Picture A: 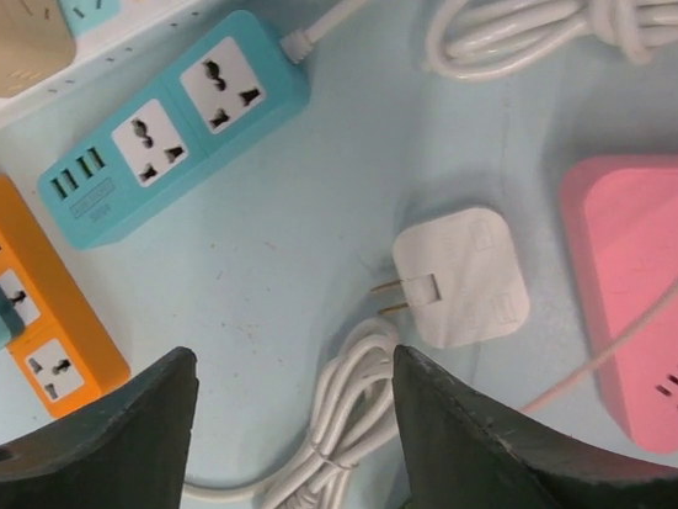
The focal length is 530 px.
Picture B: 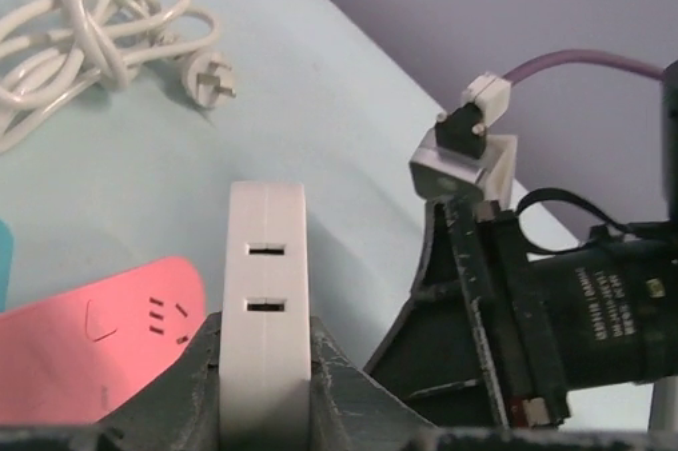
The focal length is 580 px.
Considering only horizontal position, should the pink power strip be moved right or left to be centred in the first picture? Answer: left
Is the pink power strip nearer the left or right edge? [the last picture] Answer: left
